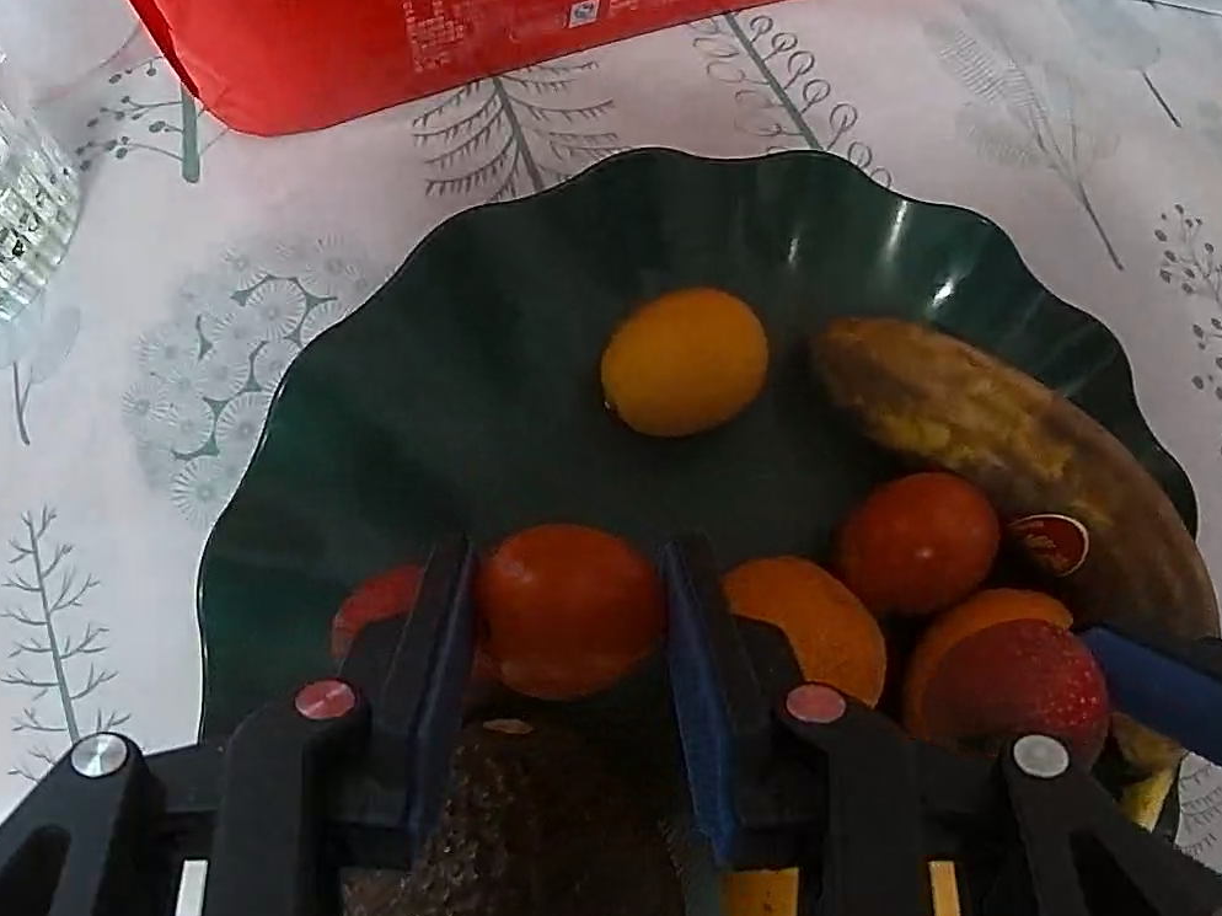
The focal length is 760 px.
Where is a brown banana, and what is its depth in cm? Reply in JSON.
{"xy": [993, 435], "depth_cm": 14.3}
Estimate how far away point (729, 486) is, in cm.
16.8
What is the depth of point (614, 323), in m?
0.178
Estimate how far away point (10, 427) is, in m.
0.180
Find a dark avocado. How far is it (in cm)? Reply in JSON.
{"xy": [514, 903], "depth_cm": 9.2}
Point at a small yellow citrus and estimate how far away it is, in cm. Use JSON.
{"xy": [682, 362], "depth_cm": 15.5}
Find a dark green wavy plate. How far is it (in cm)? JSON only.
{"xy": [514, 300], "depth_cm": 17.4}
